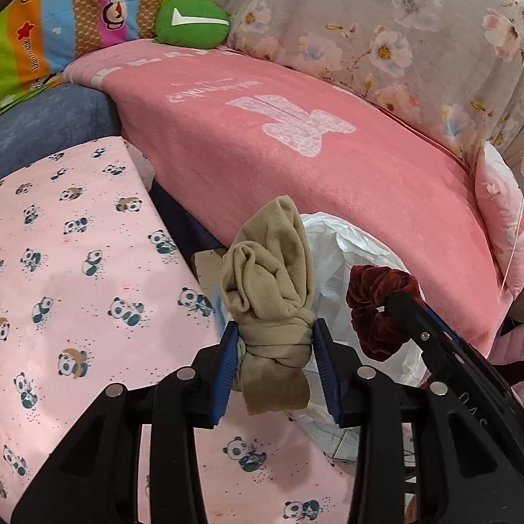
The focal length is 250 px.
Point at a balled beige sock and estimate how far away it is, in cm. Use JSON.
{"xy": [269, 290], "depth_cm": 10.6}
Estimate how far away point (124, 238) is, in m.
0.243
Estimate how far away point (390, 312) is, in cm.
14.8
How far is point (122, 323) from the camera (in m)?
0.194
